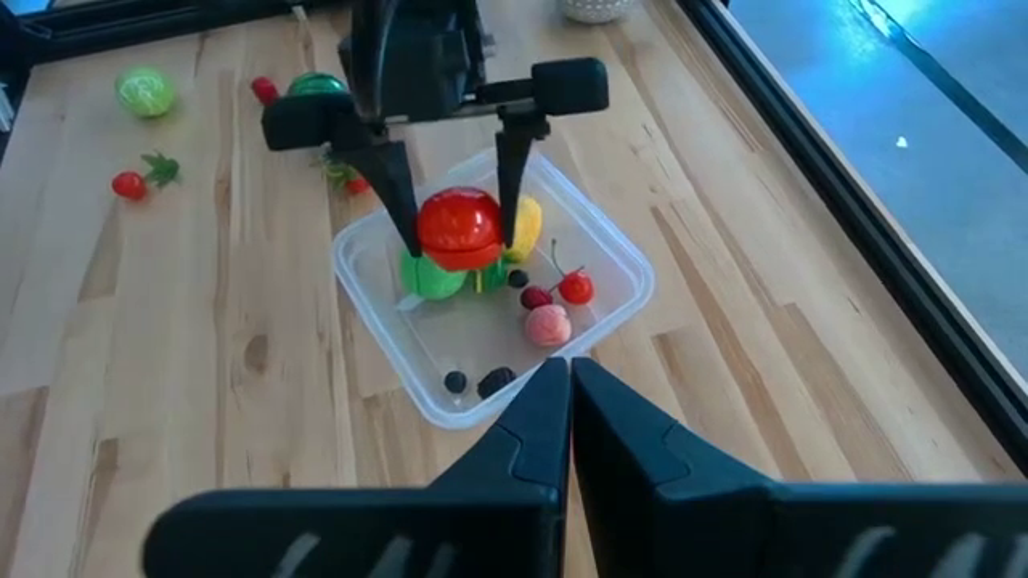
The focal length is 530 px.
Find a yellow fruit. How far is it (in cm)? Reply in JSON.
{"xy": [534, 215], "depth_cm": 40.0}
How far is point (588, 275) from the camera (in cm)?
41.3
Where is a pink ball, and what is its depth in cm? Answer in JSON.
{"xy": [548, 323], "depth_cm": 37.3}
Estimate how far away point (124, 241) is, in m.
0.447
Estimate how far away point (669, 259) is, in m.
0.417
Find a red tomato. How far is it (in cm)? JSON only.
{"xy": [458, 217], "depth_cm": 31.1}
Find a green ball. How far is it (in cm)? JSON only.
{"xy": [145, 89], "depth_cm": 49.5}
